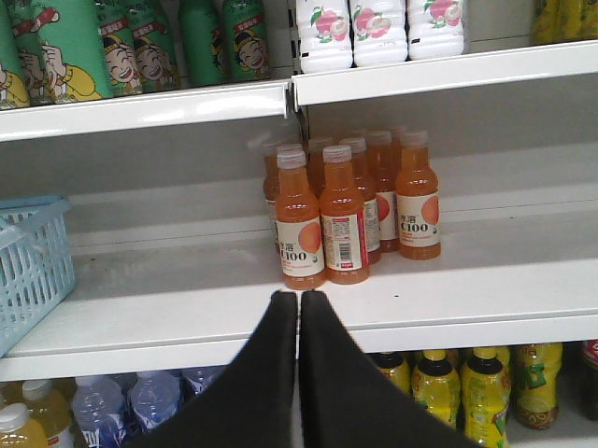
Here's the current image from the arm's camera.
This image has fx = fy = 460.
[INFO] the point at (541,153) depth: 0.814 m.
[INFO] distance between the point at (329,286) and the point at (88,195): 0.514 m.
[INFO] the point at (19,292) distance from the point at (541,153): 0.844 m.
[INFO] excess range of the point at (428,105) relative to the point at (329,286): 0.147 m.
[INFO] the point at (15,203) depth: 0.751 m.
